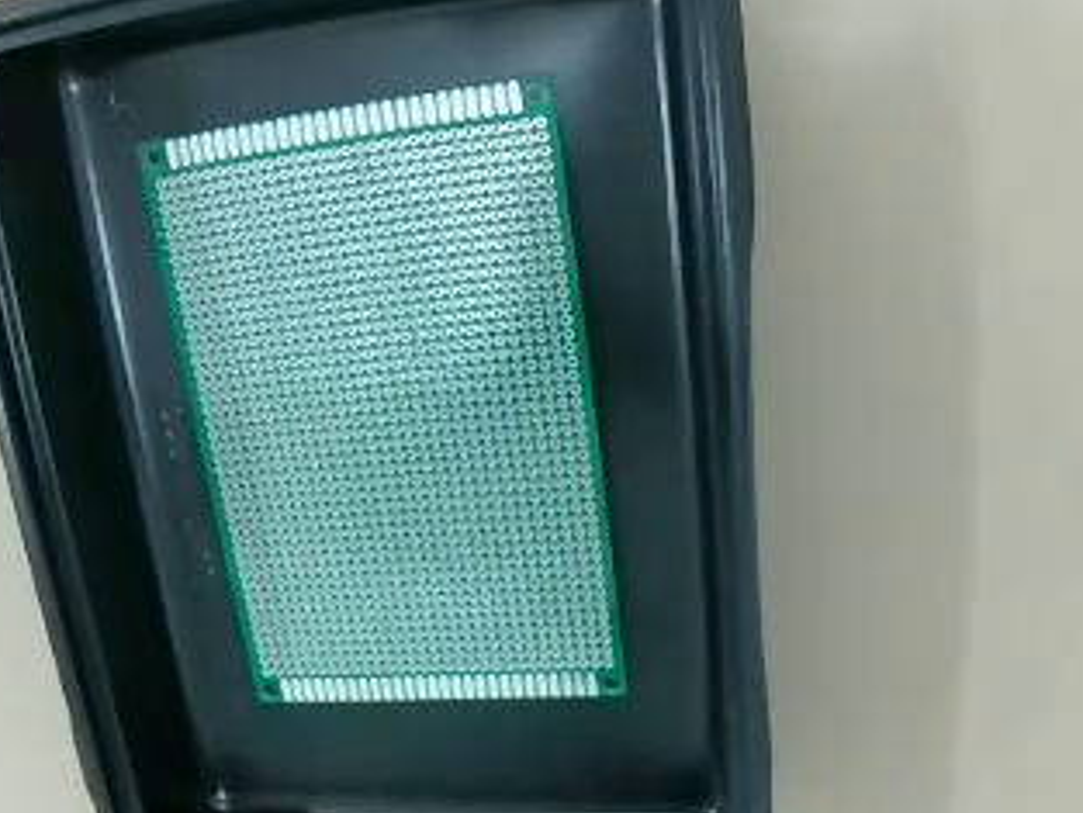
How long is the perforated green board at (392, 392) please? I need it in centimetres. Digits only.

12

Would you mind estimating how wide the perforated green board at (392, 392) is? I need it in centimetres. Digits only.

8

